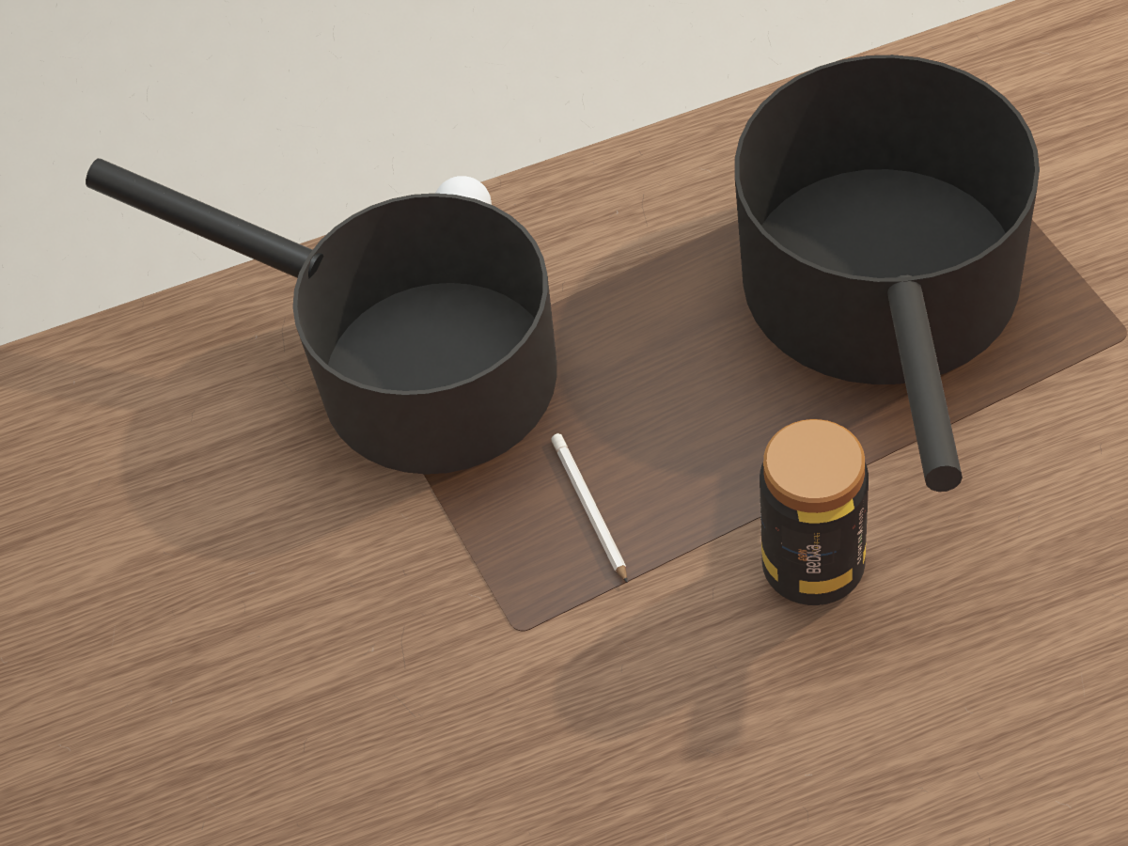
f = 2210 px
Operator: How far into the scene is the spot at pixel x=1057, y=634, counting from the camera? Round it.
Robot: roughly 1.4m
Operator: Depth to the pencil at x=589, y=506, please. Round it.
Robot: roughly 1.5m
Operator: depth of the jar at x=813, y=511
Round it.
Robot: roughly 1.3m
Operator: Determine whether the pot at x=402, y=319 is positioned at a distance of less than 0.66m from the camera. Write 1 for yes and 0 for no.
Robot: 0
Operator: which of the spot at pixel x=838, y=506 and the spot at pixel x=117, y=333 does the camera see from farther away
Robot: the spot at pixel x=117, y=333
